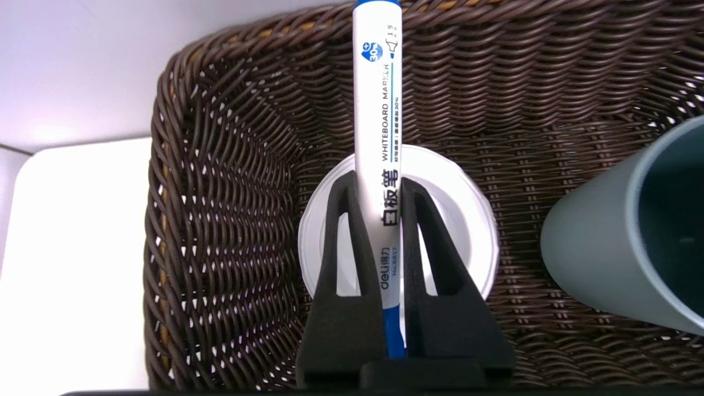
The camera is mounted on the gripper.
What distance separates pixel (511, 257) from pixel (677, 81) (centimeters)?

Approx. 12.8 cm.

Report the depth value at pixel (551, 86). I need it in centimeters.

Approx. 19.4 cm.

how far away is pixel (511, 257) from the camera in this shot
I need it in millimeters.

Approx. 220 mm.

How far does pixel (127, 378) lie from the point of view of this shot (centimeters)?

Approx. 25.7 cm.

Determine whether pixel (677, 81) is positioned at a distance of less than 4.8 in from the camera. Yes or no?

No.

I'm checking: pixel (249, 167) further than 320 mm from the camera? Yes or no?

No.

